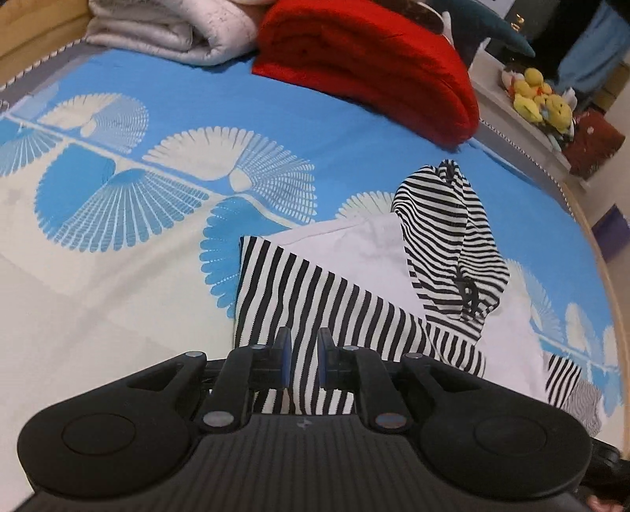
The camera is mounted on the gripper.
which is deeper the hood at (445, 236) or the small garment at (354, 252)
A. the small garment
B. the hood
B. the hood
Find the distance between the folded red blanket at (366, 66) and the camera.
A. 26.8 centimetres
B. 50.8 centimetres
B. 50.8 centimetres
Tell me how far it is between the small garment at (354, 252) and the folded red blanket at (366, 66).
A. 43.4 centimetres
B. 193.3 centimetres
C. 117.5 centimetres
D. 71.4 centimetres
A. 43.4 centimetres
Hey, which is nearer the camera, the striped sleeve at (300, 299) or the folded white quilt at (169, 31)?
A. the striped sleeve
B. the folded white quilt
A. the striped sleeve
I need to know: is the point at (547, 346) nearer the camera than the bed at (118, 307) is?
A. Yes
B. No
B. No
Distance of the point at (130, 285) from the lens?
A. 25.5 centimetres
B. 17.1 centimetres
A. 25.5 centimetres
